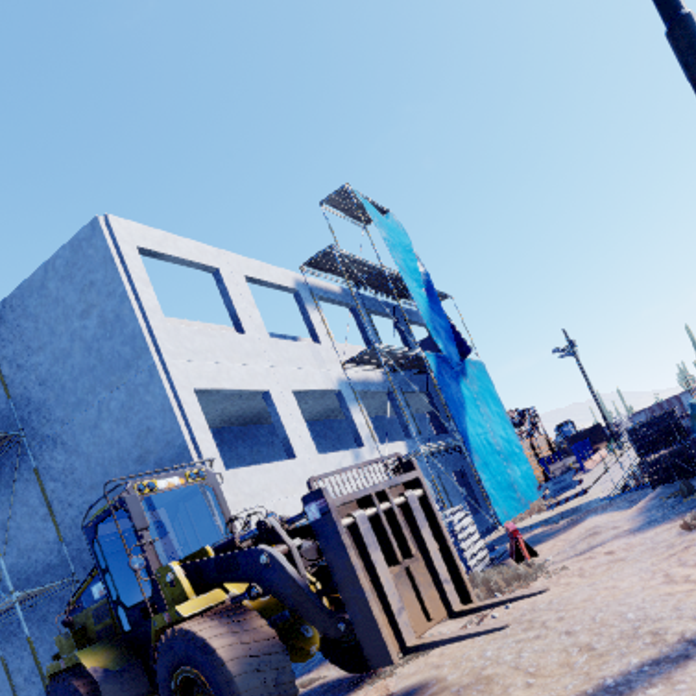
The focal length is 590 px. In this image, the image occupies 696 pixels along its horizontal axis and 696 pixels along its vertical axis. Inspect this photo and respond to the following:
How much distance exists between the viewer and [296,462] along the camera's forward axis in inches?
669

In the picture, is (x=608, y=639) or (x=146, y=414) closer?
(x=608, y=639)

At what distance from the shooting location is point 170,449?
14.6 m

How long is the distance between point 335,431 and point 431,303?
24.1 feet

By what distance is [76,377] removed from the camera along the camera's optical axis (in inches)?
645

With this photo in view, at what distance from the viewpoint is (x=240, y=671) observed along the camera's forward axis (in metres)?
6.62

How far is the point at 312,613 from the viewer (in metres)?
6.90

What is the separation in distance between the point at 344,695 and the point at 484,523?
18748mm

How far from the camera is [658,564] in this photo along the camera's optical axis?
794 cm

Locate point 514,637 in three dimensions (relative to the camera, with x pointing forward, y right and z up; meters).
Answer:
(7.32, 2.25, -3.96)

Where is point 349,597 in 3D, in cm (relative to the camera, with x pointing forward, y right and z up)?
(633, 2, -281)

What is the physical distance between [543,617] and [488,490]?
15827 millimetres

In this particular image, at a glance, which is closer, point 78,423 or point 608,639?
point 608,639

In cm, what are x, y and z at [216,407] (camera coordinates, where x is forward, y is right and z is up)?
(1911, -398, -199)

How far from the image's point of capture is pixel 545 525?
1726 cm

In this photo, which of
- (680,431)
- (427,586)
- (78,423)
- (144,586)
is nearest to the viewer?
(427,586)

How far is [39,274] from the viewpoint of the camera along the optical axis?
17.2m

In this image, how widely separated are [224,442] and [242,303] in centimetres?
523

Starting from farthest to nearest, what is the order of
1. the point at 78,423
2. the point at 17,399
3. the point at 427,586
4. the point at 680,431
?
the point at 17,399
the point at 78,423
the point at 680,431
the point at 427,586

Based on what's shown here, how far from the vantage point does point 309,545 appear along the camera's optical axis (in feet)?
26.7

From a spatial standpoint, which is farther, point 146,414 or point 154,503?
point 146,414

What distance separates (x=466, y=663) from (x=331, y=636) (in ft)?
6.20

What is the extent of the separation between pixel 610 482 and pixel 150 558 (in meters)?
18.8
